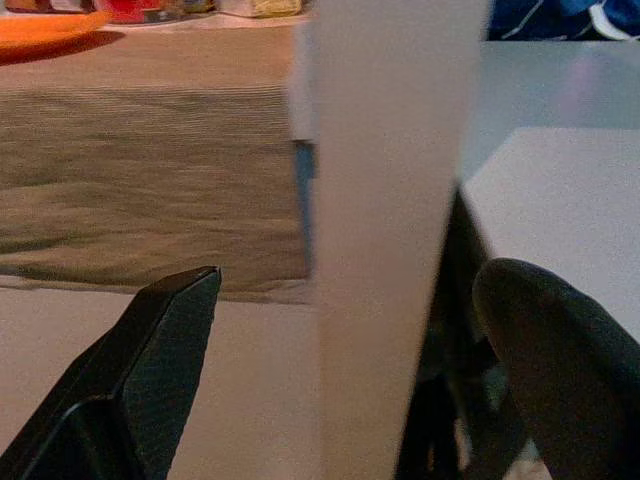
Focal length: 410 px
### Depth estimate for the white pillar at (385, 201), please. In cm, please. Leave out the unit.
28.1

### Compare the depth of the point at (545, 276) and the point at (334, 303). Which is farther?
point at (334, 303)

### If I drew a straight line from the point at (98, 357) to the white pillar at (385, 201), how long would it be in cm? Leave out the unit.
23.4

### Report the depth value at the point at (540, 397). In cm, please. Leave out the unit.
7.9

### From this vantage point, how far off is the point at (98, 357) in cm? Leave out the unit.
6.5

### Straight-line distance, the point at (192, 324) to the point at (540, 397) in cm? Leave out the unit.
7.1

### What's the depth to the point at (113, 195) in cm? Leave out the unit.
27.5

